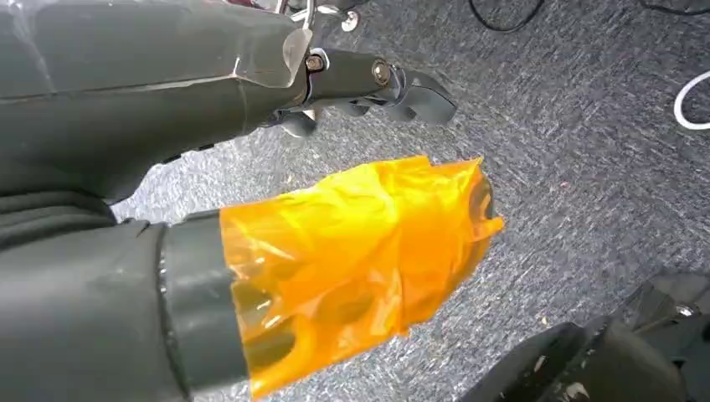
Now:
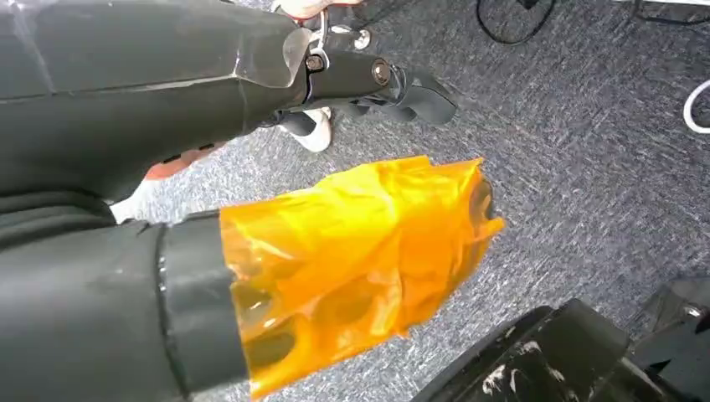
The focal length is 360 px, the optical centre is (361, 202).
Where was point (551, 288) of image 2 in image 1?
[535, 282]
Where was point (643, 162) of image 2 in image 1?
[632, 157]
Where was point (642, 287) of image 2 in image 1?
[626, 282]
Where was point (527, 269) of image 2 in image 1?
[512, 262]
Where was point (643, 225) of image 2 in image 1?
[629, 221]
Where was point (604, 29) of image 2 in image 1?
[598, 19]
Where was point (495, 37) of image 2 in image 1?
[487, 23]
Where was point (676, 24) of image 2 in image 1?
[674, 15]
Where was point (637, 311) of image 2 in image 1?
[619, 307]
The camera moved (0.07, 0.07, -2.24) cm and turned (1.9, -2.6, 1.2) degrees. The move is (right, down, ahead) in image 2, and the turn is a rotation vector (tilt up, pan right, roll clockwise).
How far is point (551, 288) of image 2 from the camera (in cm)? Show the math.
Match in image 1: (535, 282)
Lens distortion: small
With the camera's turn undone = (535, 282) rotated by (-1.9, 2.6, -1.2) degrees = (559, 293)
Parallax in x = 559 - 551 = 8 px, too small to triangulate
Depth by eye: about 57.3 cm
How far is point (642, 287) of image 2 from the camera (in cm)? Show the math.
Match in image 1: (626, 282)
Lens distortion: small
With the camera's turn undone = (626, 282) rotated by (-1.9, 2.6, -1.2) degrees = (656, 292)
Parallax in x = 656 - 642 = 14 px
Pixels from centre = 656 - 361 = 295 px
Depth = (focal length * move right - pixels from centre * move ahead) / parallax = (360 * 0.07 - 295 * (-2.24)) / 14 = (25.2 - (-660.8)) / 14 = 686 / 14 = 49.0 cm
